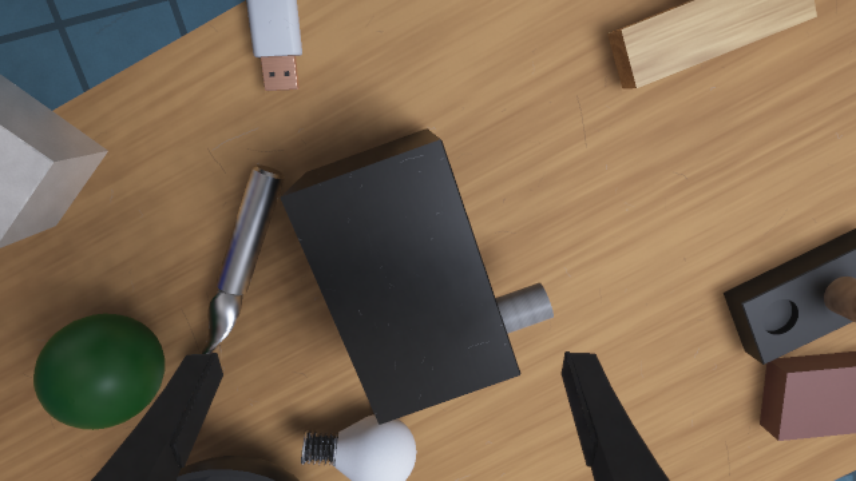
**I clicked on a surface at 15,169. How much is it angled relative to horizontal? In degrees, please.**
0 deg.

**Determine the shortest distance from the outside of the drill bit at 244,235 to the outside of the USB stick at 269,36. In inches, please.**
1in.

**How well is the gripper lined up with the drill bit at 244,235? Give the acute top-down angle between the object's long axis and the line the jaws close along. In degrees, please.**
68 deg.

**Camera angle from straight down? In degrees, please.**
16 deg.

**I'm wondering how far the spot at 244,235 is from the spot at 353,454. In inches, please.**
4in.

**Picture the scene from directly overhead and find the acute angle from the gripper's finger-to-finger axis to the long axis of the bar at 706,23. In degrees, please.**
21 deg.

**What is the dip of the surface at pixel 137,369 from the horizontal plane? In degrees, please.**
62 deg.

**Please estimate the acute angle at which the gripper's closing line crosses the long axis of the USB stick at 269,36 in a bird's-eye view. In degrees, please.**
87 deg.

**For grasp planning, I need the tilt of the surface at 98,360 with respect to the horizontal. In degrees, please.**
43 deg.

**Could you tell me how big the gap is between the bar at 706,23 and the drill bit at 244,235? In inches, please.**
5in.

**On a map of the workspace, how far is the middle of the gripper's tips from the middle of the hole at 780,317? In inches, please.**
7in.

